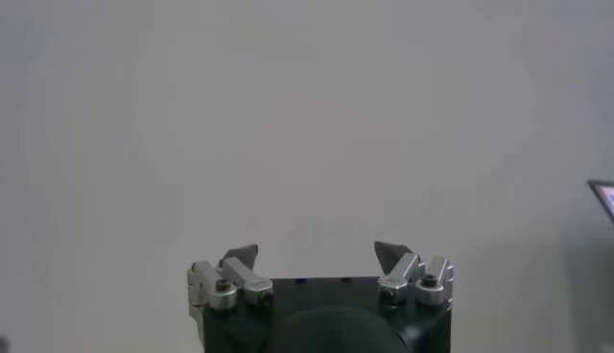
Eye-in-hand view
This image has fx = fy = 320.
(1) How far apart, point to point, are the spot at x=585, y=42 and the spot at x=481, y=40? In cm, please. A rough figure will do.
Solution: 26
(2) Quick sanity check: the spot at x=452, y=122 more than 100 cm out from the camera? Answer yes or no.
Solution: No.
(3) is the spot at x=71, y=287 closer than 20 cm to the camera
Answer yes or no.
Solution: No.
